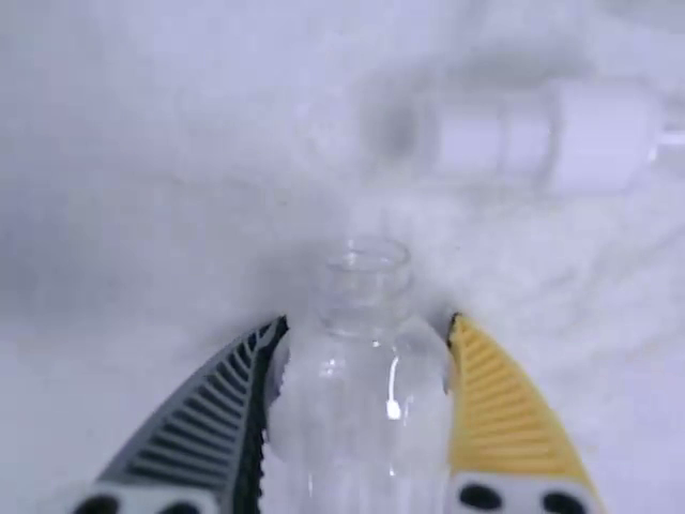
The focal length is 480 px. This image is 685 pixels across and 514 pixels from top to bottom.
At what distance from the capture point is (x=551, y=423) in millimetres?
109

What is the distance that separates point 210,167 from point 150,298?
0.150ft

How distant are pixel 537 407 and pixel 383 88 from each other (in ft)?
0.29

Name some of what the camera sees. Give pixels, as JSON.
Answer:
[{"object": "clear bottle", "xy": [364, 278]}]

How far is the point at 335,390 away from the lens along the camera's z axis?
0.13 metres

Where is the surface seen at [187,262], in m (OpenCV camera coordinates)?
(-0.047, 0.001, 0.145)

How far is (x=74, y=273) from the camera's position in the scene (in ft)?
0.48

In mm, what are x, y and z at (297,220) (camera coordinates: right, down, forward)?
(-14, -11, 140)

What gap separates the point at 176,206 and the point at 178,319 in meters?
0.04

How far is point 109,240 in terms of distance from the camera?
143 millimetres

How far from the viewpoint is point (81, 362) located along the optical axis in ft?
0.52

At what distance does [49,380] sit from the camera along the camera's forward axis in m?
0.16

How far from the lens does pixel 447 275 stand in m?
0.14

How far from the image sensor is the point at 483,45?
0.405ft

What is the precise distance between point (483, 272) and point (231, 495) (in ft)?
0.30
